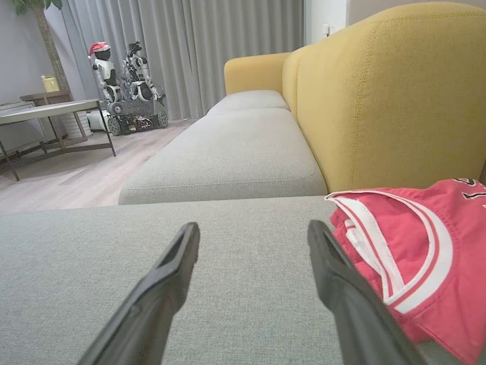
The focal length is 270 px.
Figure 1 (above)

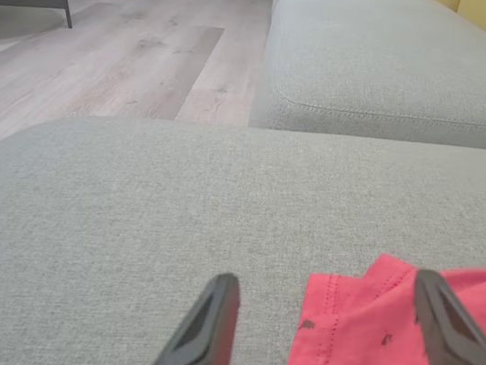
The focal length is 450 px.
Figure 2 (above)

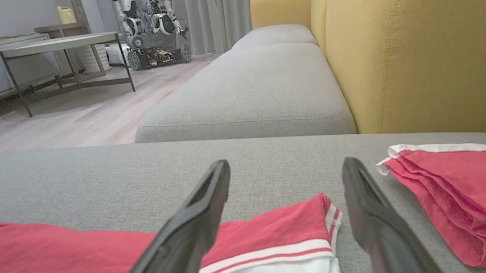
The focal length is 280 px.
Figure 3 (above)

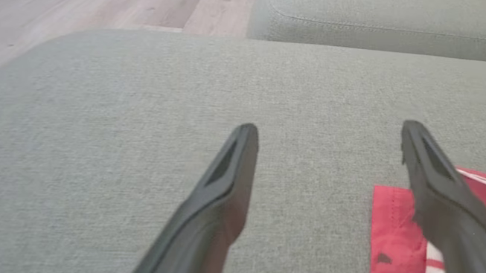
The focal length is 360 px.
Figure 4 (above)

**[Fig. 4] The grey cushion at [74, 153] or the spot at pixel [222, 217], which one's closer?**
The spot at pixel [222, 217].

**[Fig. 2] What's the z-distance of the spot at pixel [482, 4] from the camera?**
Roughly 4.2 feet.

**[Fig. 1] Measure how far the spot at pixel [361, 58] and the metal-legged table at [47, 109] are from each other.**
Roughly 7.4 feet.

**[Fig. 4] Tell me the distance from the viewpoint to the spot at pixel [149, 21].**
Roughly 4.3 feet.

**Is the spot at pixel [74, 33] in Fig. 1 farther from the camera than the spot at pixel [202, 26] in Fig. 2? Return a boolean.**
True

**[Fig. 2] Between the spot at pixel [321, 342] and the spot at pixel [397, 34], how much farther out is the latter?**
Roughly 2.2 feet.

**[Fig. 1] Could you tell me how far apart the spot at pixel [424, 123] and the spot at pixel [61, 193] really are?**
Roughly 6.2 feet.

